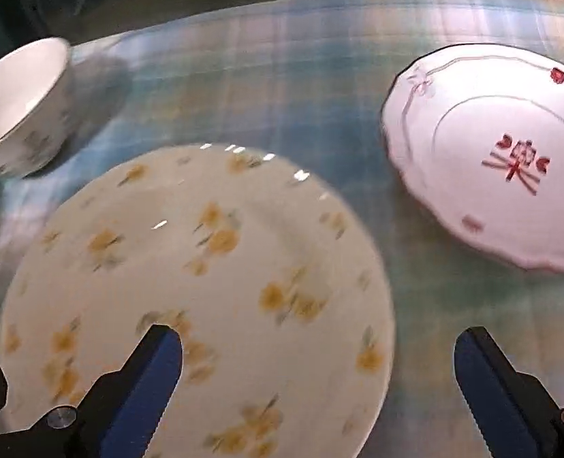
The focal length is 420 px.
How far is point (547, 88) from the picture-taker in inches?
9.36

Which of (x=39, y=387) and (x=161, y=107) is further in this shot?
(x=161, y=107)

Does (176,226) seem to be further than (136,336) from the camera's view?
Yes

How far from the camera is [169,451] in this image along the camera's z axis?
0.582 ft

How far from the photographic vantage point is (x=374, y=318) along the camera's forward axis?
0.170 m

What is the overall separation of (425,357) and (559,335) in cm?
7.5

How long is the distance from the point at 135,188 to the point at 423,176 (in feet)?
0.516

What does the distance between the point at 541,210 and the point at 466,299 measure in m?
0.076

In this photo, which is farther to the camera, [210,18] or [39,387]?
[210,18]

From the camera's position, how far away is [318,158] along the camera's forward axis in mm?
258

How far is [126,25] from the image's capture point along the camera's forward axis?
1.836 feet

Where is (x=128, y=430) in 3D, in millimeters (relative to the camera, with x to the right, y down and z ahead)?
(-33, 42, 78)

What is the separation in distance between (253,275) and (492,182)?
149 mm

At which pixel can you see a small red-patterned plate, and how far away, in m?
(518,164), 0.227 m

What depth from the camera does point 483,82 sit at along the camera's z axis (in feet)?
0.825

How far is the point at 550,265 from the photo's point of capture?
166 millimetres

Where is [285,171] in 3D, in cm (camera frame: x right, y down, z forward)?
(0.1, -3.0, 21.4)

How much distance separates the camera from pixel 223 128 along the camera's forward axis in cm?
28.3
